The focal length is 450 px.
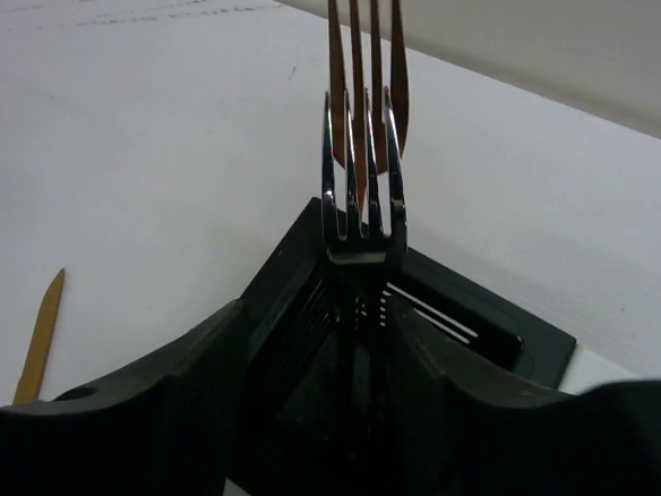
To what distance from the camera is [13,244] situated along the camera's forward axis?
31.3 cm

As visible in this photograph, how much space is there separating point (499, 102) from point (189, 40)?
0.863ft

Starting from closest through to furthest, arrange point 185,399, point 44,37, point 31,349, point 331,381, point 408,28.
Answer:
point 185,399 < point 331,381 < point 31,349 < point 408,28 < point 44,37

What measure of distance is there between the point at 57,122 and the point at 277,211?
0.199m

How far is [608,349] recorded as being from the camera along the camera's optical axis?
0.885 ft

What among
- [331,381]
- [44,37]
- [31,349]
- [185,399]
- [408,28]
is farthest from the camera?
[44,37]

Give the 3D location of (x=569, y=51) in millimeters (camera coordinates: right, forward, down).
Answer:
(169, 313, -139)

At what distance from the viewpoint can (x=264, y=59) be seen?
37.1 centimetres

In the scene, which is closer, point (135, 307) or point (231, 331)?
point (231, 331)

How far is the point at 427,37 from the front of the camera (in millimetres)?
360

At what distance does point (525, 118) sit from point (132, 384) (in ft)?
1.116

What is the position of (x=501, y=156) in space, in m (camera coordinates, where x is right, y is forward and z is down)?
(0.125, 0.326, -0.067)

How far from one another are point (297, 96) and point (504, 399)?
0.327 m

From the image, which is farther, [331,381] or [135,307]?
[135,307]

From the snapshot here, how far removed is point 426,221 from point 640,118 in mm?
186

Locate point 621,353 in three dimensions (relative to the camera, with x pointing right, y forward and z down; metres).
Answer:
(0.178, 0.269, 0.064)

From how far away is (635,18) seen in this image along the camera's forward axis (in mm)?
275

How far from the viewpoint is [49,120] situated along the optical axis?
35.5cm

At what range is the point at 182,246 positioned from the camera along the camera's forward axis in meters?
0.307

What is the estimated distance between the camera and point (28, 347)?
11.18 inches

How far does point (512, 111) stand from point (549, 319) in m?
0.162

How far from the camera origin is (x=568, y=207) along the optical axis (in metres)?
0.308

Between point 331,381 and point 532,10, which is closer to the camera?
point 331,381
